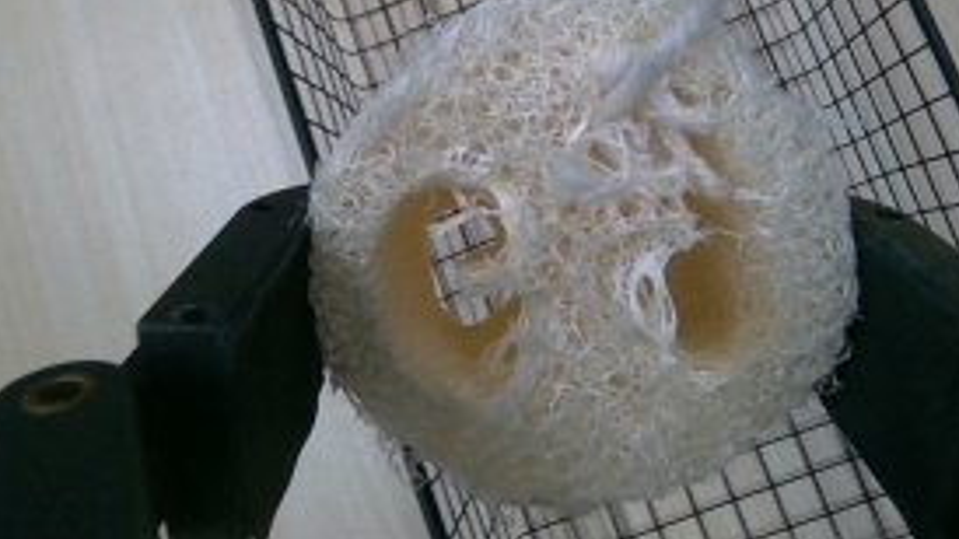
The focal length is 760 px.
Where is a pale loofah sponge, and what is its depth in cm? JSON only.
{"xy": [586, 257], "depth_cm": 7.2}
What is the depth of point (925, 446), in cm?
7.3
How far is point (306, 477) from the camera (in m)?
0.258
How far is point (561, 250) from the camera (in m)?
0.072
